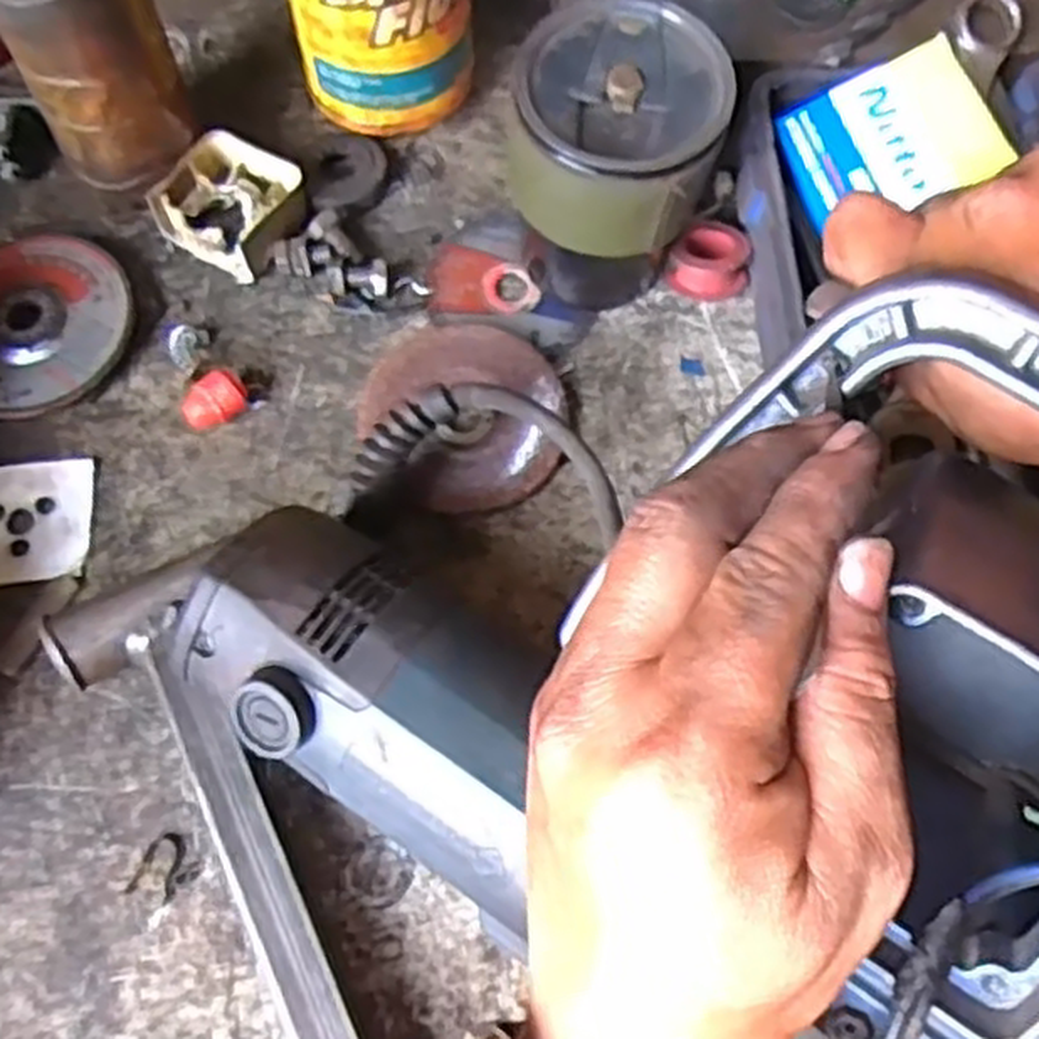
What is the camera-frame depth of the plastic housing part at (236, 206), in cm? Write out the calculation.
Edges: (180, 159), (298, 230)
True size parallel to the image plane ≈ 6.6 cm
Size in the image = √((298 − 180)² + (230 − 159)²) = 138 px
Focal length ≈ 1050 px
Depth = focal length × true size / size in the image = 1050 × 6.6 / 138 = 50.2 cm
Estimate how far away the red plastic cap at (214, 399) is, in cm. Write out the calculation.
Edges: (183, 419), (242, 381)
True size parallel to the image plane ≈ 3.1 cm
Size in the image = √((242 − 183)² + (419 − 381)²) = 70 px
Depth = focal length × true size / size in the image = 1050 × 3.1 / 70 = 46.5 cm
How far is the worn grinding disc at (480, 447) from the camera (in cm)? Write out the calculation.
Edges: (355, 415), (567, 415)
True size parallel to the image plane ≈ 9.5 cm
Size in the image = 567 − 355 = 212 px
Depth = focal length × true size / size in the image = 1050 × 9.5 / 212 = 47.1 cm
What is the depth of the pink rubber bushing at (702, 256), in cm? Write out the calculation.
Edges: (667, 261), (750, 261)
True size parallel to the image plane ≈ 4.0 cm
Size in the image = 750 − 667 = 83 px
Depth = focal length × true size / size in the image = 1050 × 4.0 / 83 = 50.6 cm
